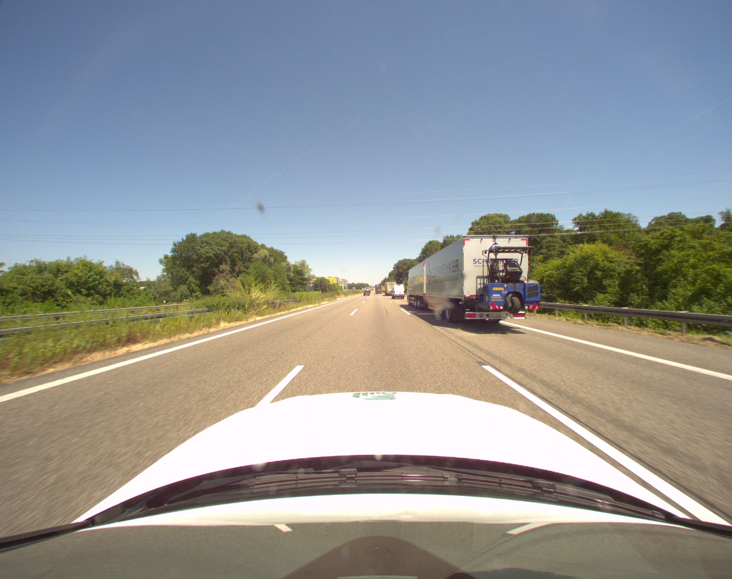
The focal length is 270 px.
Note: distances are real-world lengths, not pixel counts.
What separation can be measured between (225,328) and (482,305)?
10.6m

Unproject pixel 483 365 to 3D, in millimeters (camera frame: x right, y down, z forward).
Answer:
(2204, 1516, 5388)

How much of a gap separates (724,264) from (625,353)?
1117 centimetres

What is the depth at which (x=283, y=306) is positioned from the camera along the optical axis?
819 inches

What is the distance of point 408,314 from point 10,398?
595 inches

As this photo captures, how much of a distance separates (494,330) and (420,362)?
228 inches

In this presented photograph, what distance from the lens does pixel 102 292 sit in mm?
29793

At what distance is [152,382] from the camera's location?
15.7ft

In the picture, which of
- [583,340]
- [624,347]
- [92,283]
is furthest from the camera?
[92,283]

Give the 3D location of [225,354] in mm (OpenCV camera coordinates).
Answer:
(-3560, 1622, 6708)

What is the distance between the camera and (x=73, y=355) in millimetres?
6359

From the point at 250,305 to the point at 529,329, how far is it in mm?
15189

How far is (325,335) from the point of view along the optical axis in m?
9.57

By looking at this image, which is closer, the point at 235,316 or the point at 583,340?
the point at 583,340

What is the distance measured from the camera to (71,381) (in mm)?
4845

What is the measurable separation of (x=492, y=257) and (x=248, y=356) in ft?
26.9

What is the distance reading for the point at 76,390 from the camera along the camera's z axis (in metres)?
4.33

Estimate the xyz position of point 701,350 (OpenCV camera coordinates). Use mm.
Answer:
(7993, 1490, 6626)

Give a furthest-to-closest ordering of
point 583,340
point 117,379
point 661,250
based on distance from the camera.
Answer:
point 661,250 > point 583,340 > point 117,379

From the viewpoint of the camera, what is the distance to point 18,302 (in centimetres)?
2280

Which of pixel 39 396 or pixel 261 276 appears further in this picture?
pixel 261 276

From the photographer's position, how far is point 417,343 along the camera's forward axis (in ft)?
26.3

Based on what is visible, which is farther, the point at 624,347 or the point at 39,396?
the point at 624,347
